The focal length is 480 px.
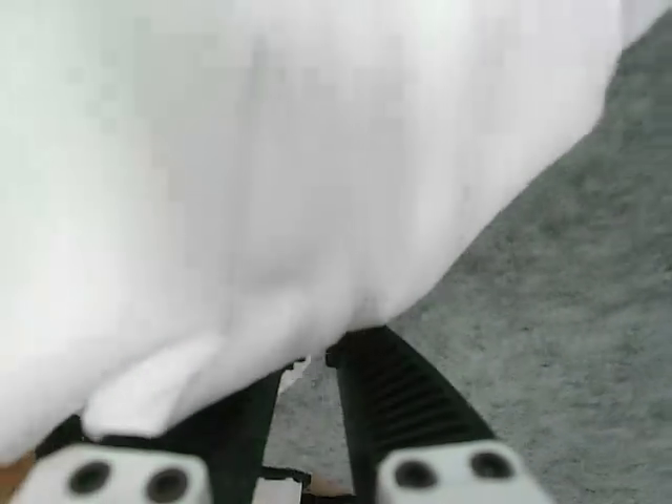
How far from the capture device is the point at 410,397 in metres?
0.096

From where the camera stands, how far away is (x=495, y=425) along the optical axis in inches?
8.06

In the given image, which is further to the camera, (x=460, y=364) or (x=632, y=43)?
(x=460, y=364)

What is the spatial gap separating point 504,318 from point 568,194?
5.1 centimetres

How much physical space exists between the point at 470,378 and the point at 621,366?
5.2 cm

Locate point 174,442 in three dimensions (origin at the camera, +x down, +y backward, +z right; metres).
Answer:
(0.033, -0.081, -0.026)

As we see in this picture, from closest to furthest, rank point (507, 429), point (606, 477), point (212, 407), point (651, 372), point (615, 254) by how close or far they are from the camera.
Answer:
point (212, 407)
point (615, 254)
point (651, 372)
point (507, 429)
point (606, 477)

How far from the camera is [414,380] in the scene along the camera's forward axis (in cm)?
10.1

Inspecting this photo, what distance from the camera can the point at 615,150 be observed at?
11.2cm

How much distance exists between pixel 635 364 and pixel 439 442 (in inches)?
4.82

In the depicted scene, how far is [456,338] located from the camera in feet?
0.540

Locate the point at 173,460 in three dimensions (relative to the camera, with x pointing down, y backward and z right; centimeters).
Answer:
(3.3, -7.5, -2.4)

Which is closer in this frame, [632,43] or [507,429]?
[632,43]

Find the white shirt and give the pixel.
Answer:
(264, 158)

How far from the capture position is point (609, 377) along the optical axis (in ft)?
0.571

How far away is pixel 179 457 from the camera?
0.076 meters

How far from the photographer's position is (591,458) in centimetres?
22.1

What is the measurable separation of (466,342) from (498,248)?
4.5 centimetres
